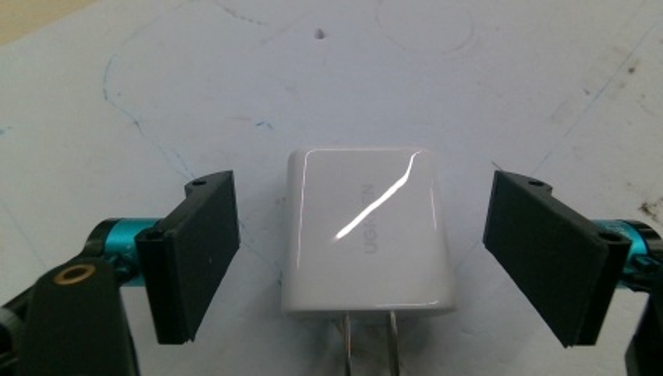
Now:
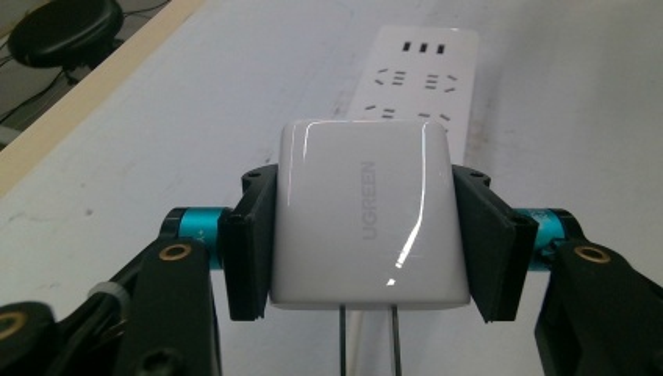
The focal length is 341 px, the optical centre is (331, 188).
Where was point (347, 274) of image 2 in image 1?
moved
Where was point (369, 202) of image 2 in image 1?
moved
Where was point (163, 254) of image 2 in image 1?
on the gripper
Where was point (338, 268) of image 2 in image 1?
moved
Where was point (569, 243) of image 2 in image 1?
on the gripper
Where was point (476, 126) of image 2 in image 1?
out of view
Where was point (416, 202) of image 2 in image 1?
moved
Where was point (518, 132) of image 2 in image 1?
out of view
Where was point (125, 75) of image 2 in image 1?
out of view
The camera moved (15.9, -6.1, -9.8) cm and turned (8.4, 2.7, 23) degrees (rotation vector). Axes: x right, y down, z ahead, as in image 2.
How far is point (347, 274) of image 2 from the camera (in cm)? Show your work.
In image 1: it moved, so can't triangulate
Estimated depth ≈ 8.6 cm
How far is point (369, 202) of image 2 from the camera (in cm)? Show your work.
In image 1: it moved, so can't triangulate
Estimated depth ≈ 9.2 cm
